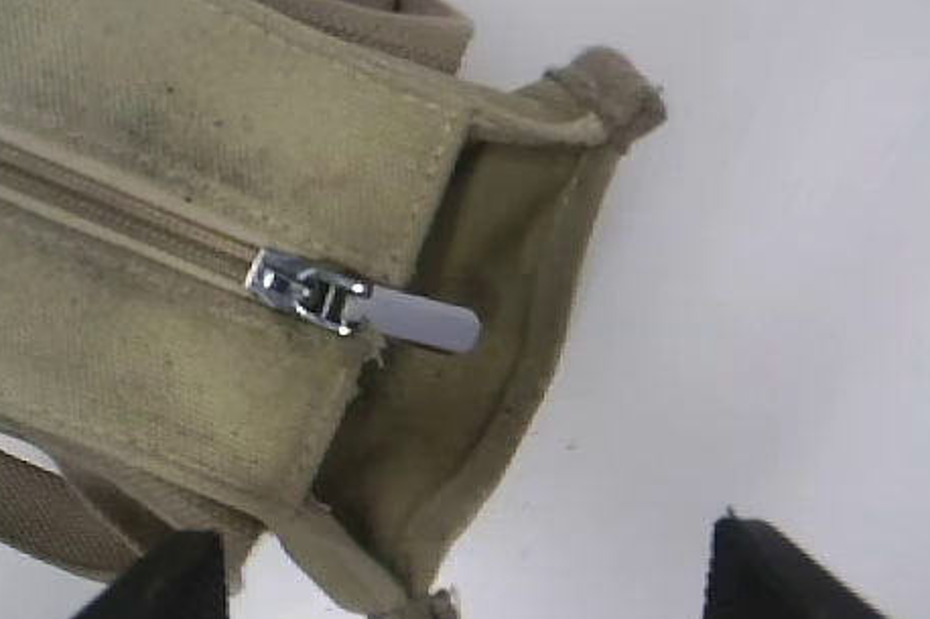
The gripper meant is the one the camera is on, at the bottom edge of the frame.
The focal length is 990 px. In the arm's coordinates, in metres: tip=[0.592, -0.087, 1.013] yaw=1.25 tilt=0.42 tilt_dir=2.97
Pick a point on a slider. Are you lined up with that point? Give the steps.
Slider: at (309, 289)
Spot straight below the gripper: (498, 463)
Error right in the image ≈ -0.032 m
Error up in the image ≈ 0.045 m
Image right, in the arm's axes = (cos(yaw), sin(yaw)) = (cos(1.25), sin(1.25)) = (0.315, 0.949)
Image up, in the arm's axes = (-sin(yaw), cos(yaw)) = (-0.949, 0.315)
Move = error right × image right + error up × image up = -0.032 × (0.315, 0.949) + 0.045 × (-0.949, 0.315) = (-0.053, -0.016) m
New position = tip + move = (0.592, -0.087) + (-0.053, -0.016) = (0.539, -0.103) m
Distance to move = √((-0.053)² + (-0.016)²) = 0.055 m
Lined up (within 0.02 m)? 0.055 ≥ 0.02, so no
